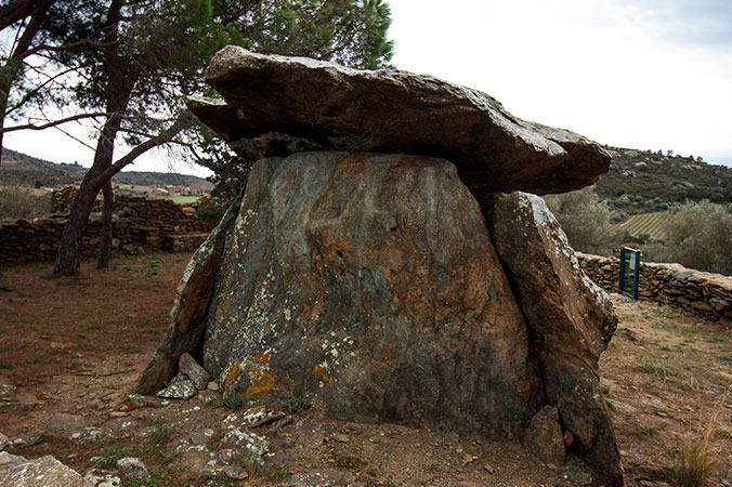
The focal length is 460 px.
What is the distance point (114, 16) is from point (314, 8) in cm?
426

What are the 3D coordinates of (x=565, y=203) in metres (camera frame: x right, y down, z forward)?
(8.96, -1.79, 20.90)

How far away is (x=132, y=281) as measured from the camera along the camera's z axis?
10.1 metres

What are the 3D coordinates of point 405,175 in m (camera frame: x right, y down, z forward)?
(0.36, -0.62, 4.18)

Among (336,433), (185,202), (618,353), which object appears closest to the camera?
(336,433)

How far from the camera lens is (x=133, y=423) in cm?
354

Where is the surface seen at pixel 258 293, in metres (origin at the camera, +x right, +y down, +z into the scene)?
(-1.04, 0.48, 4.38)

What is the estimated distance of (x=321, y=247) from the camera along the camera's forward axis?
4.14 metres

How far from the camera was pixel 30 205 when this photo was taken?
18.7m

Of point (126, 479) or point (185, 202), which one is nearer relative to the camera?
point (126, 479)

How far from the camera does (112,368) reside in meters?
4.83

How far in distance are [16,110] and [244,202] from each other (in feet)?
20.7

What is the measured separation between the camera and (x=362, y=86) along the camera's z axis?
3.69m

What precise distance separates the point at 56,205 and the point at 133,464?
17380 mm

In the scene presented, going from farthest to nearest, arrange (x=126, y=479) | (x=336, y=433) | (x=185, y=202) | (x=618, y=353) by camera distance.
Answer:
(x=185, y=202), (x=618, y=353), (x=336, y=433), (x=126, y=479)

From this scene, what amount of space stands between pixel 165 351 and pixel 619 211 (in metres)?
32.8

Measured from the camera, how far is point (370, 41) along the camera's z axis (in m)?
10.7

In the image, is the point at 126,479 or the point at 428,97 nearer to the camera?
the point at 126,479

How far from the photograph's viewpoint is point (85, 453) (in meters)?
3.01

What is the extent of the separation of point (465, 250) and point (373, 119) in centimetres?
142

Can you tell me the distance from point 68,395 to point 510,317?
3987mm

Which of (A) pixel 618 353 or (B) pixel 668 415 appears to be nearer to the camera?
(B) pixel 668 415

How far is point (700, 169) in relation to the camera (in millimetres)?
42402
